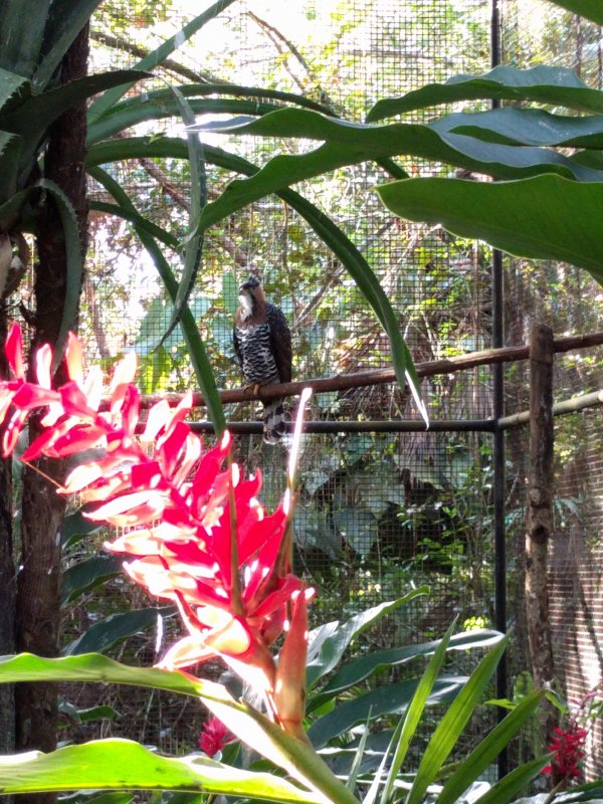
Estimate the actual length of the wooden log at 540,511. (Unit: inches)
57.3in
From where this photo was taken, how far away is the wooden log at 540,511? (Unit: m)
4.834m
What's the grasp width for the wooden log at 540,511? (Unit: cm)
8.5cm
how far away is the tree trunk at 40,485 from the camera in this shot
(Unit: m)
3.973m
